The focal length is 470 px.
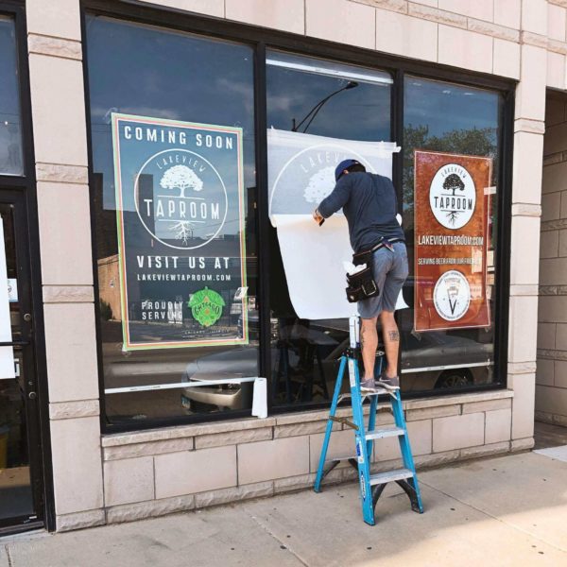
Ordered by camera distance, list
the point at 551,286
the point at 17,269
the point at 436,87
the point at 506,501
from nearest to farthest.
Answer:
the point at 17,269, the point at 506,501, the point at 436,87, the point at 551,286

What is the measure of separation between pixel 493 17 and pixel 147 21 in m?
3.11

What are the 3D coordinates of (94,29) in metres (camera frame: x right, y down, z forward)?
(-1.30, -1.74, 3.22)

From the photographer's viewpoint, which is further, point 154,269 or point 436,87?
point 436,87

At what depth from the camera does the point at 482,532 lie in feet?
10.4

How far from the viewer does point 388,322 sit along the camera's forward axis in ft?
11.9

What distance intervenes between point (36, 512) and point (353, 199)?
3.09 metres

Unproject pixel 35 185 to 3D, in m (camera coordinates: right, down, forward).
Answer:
(-1.60, -0.63, 3.05)

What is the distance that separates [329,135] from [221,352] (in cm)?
203

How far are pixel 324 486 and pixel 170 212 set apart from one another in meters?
2.51

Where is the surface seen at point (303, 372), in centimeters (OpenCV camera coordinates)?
(17, 76, 399)

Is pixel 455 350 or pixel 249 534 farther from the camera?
pixel 455 350

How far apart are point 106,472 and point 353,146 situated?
10.5 feet

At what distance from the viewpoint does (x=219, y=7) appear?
11.1ft

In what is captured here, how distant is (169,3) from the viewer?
3260mm

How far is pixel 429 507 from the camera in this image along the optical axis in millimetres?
3498

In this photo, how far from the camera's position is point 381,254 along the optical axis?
3.40 metres

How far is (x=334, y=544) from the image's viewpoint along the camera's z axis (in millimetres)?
3004

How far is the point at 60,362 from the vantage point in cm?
310

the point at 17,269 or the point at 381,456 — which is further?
the point at 381,456

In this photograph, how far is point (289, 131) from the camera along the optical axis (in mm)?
3867

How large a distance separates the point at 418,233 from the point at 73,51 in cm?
309

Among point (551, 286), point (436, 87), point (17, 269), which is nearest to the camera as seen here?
point (17, 269)
